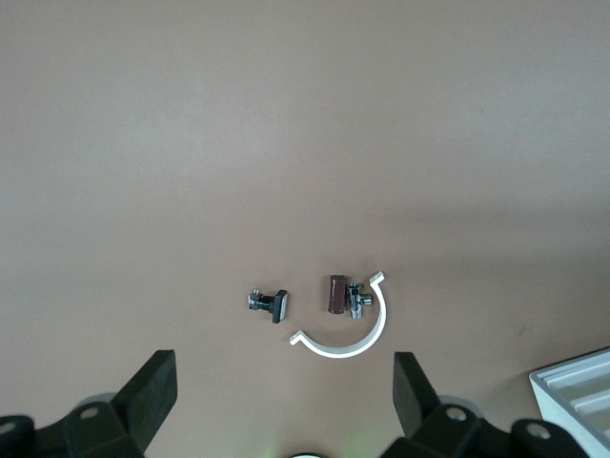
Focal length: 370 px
farthest of point x=42, y=343 and point x=292, y=16: point x=42, y=343
farthest of point x=557, y=34 and point x=537, y=337: point x=537, y=337
true distance point x=537, y=337 to point x=139, y=143 (metres): 0.758
point x=360, y=160 distance from viewpoint (metres): 0.601
